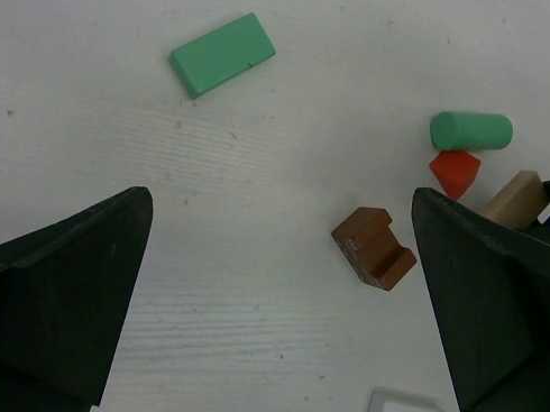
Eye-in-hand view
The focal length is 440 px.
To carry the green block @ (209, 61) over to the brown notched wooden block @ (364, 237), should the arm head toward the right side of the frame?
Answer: Yes.
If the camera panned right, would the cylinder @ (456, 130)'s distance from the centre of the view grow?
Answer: No.
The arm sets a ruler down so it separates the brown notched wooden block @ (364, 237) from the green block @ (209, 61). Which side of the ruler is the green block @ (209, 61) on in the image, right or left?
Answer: Left.
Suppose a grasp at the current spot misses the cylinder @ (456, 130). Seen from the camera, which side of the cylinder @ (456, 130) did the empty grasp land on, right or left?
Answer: Left.
